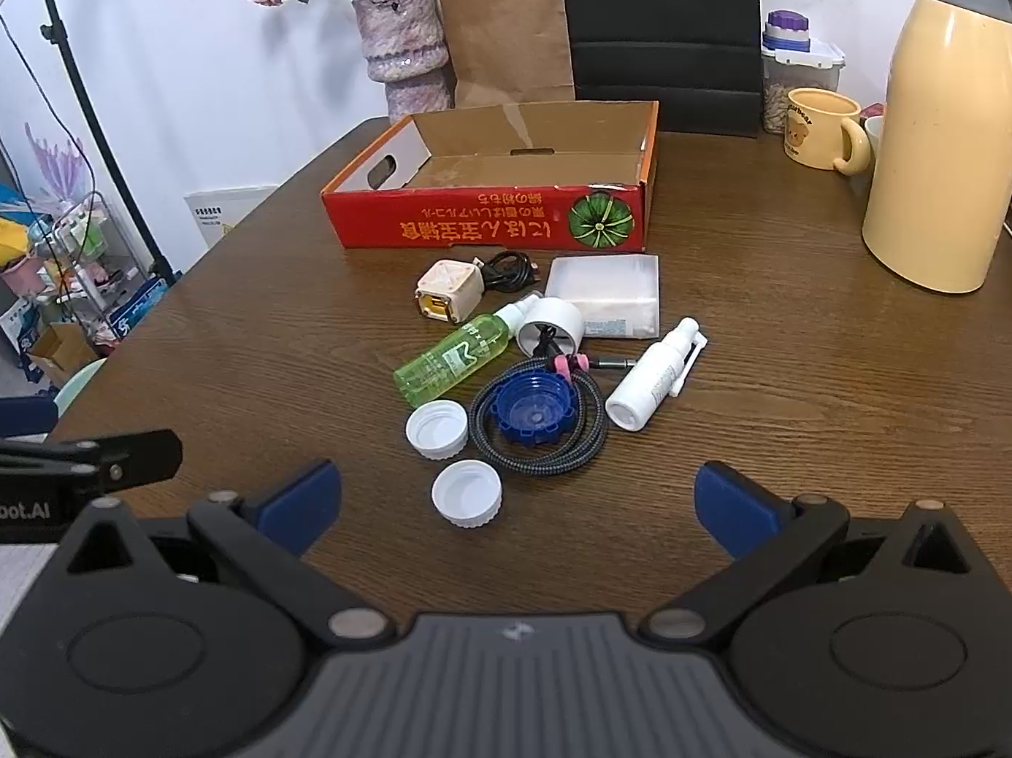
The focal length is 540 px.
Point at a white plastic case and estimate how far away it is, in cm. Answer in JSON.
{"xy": [610, 288], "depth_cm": 38.7}
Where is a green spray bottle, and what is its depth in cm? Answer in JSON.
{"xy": [457, 355], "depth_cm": 37.9}
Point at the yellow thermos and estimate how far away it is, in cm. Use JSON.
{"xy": [953, 109], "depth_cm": 28.7}
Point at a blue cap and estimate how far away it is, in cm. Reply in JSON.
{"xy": [537, 410], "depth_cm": 34.6}
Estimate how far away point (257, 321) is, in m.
0.50
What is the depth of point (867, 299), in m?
0.39
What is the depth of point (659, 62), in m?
0.63
